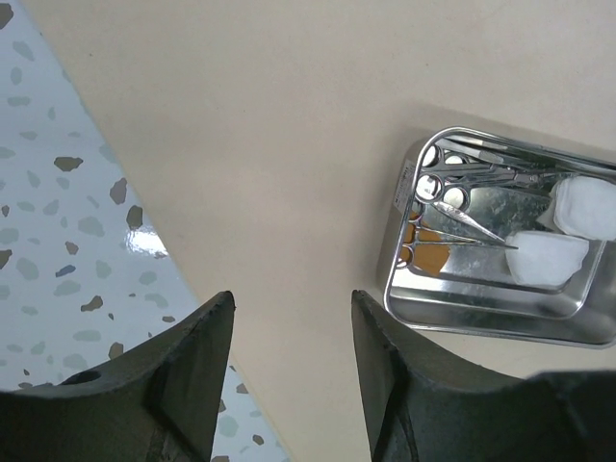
The point at (21, 225) lies at roughly 28.1 centimetres from the camera.
In camera coordinates, the point at (526, 339) has a depth of 32.9 centimetres.
The point at (584, 222) and the point at (526, 339) sit about 12.3 centimetres from each other.
The depth of the point at (334, 397) is 35.7 centimetres.
Ranking the point at (584, 222) and the point at (160, 186) by depth, the farther comes out as the point at (584, 222).
In the real scene, the point at (577, 84) and the point at (160, 186) are separated by 35.7 centimetres, point to point.
